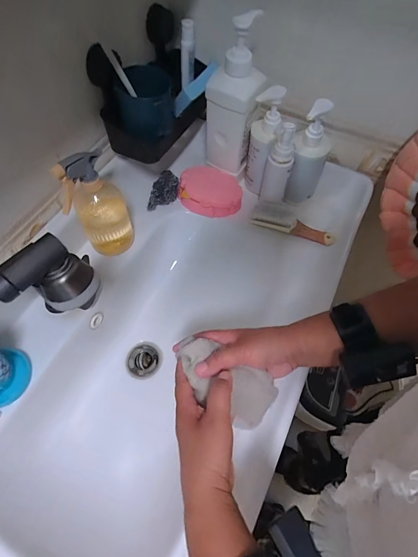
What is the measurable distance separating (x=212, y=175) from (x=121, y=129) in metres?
0.18

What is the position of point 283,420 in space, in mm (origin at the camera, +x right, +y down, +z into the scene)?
(101, 192, 439)

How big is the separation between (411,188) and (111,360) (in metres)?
0.62

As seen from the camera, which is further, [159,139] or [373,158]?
[373,158]

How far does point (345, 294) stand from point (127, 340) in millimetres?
457

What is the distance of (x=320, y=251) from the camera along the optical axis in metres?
0.61

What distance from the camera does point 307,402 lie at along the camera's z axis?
1008 millimetres

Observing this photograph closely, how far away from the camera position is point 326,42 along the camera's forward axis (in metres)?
0.60

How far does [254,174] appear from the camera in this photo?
63.2 centimetres

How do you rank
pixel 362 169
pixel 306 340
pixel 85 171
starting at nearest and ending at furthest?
pixel 306 340 < pixel 85 171 < pixel 362 169

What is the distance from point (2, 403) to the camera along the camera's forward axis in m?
0.47

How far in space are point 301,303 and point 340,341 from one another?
28.7cm

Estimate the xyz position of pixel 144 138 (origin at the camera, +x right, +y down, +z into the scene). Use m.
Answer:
(-0.105, -0.228, 0.527)

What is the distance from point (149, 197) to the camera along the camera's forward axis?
2.061 ft

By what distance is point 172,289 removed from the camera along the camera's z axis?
64.4 centimetres

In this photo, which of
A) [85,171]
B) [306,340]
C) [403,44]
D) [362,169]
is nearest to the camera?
[306,340]

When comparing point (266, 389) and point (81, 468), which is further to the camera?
point (81, 468)

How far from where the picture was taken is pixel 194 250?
629mm

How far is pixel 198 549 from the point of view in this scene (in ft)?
0.83

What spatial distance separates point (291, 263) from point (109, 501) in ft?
1.62

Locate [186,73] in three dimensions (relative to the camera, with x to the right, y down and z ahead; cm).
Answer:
(-4.3, -39.7, 62.6)

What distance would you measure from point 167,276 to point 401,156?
468 millimetres

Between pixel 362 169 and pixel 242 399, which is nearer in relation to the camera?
pixel 242 399
